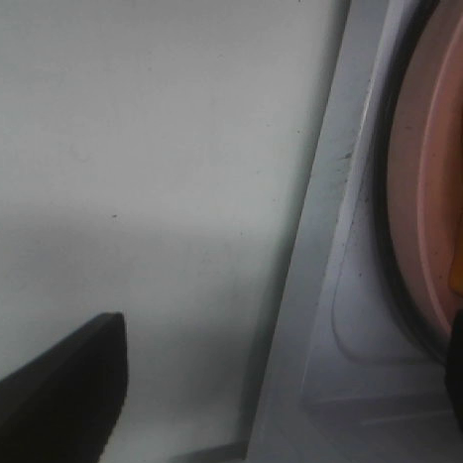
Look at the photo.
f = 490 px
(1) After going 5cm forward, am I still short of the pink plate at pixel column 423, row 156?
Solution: yes
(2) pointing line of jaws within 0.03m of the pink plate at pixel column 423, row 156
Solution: no
